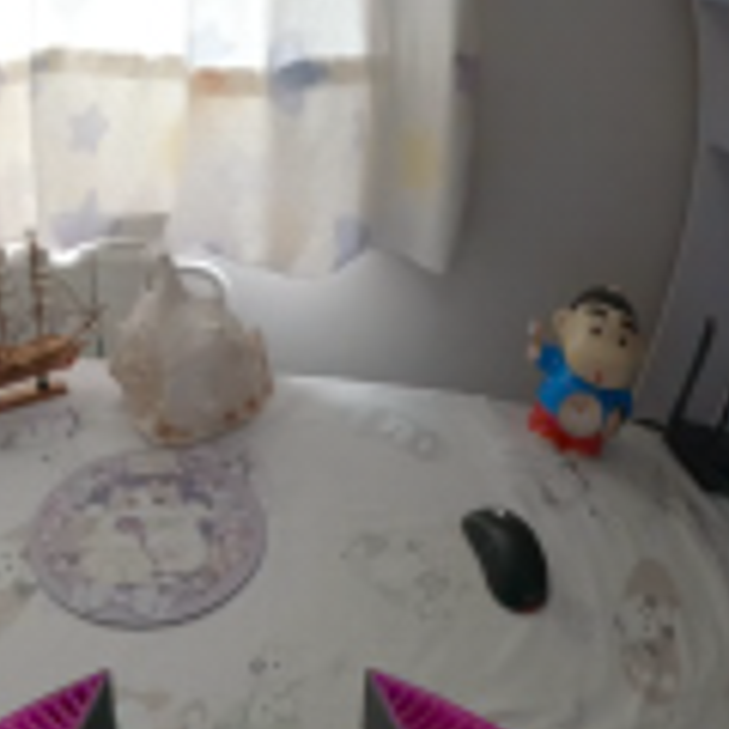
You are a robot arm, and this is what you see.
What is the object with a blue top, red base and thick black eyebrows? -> A cartoon boy figurine
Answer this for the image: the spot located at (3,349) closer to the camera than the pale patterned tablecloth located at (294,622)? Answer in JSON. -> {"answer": false}
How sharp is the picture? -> The picture is blurry and low in resolution, so fine details are hard to make out.
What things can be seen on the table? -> There is a model ship, a large pale shell-like object, a round purple patterned mat, a dark mouse, a cartoon figurine and a black device with an antenna.
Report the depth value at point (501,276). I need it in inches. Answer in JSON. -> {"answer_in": 36.8}
